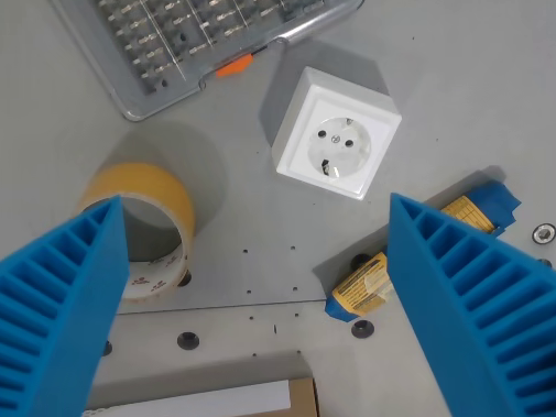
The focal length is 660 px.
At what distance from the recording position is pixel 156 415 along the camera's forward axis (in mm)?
539

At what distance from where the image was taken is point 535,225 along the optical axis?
50.4cm

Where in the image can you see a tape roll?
(148, 212)

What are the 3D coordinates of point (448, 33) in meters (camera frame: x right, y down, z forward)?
(0.110, -0.113, 0.437)

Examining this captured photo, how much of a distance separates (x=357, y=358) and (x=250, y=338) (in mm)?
90

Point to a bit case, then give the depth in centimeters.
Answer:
[191, 9], 40.8 centimeters

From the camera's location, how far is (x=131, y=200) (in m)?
0.48

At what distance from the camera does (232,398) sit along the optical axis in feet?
1.78

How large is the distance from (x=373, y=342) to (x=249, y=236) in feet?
0.46

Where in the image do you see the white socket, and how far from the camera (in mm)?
(337, 133), 429 mm

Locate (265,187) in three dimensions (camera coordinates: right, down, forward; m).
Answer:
(-0.009, -0.015, 0.480)

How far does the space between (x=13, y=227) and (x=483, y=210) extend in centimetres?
33.6

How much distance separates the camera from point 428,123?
0.47 meters

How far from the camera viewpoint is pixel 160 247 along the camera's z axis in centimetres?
49.6

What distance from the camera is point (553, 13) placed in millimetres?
435

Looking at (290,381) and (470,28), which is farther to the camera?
(290,381)

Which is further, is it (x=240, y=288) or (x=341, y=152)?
(x=240, y=288)

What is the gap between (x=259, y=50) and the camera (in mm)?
420

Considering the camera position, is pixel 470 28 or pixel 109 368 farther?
pixel 109 368

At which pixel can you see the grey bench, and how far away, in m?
(483, 58), 0.446 m

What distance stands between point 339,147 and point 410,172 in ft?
0.24
